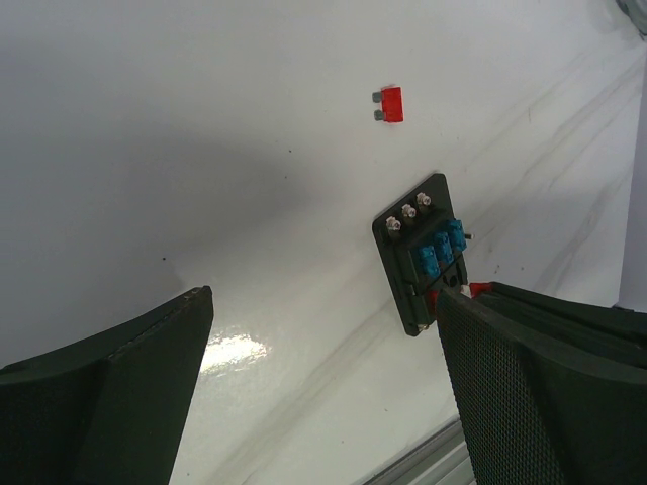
Sideways move to line up with the fuse box at (396, 253), please. Measure in inches. A rough figure will do. Count right as positive.
+2

How far ahead, along the approach direction, is the fuse box at (396, 253) from the gripper fingers? Measure in inches. A rough figure will do.
2

